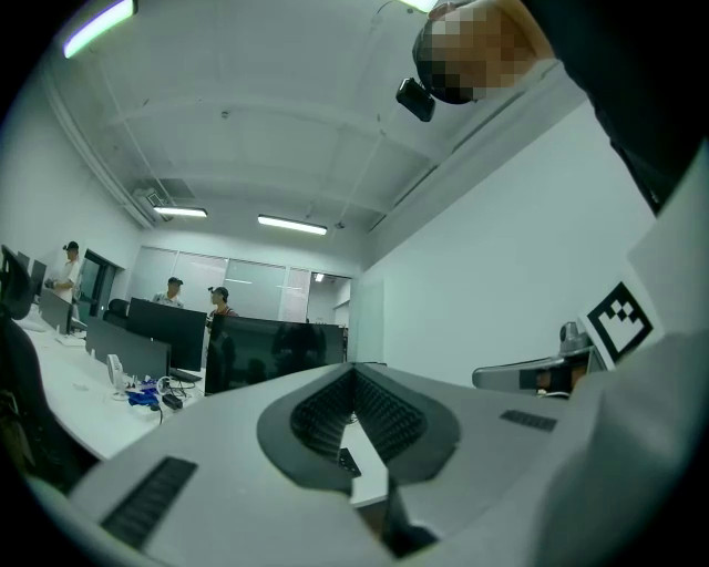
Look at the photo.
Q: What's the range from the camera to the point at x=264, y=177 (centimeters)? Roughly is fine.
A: about 223 cm
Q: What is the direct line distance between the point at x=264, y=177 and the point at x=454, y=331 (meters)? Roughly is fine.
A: about 3.31 m
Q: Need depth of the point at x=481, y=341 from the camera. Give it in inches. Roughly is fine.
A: about 45 in
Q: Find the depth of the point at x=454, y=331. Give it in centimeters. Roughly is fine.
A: about 141 cm
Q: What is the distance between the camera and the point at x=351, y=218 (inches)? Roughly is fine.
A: about 137 in
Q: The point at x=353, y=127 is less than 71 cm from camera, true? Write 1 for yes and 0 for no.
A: 0
